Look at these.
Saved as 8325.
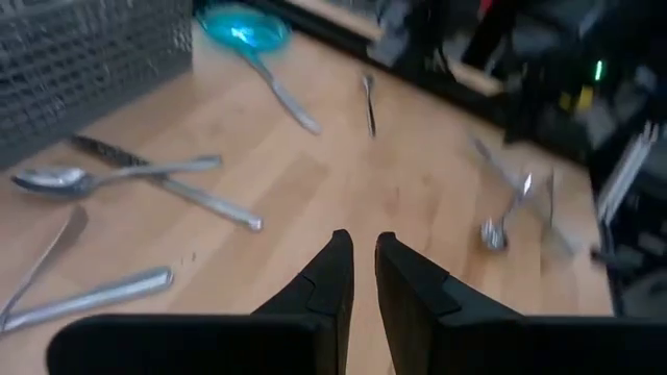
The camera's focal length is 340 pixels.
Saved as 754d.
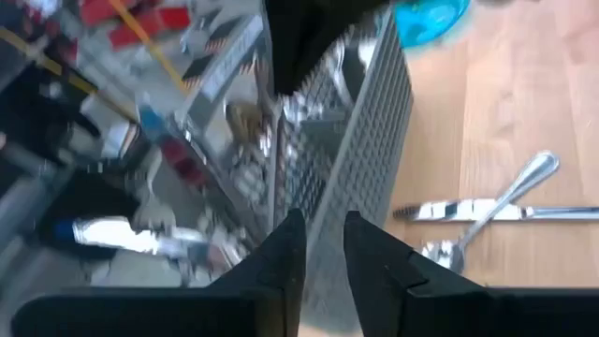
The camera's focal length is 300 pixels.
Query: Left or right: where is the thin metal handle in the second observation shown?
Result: right
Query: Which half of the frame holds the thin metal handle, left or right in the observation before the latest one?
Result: left
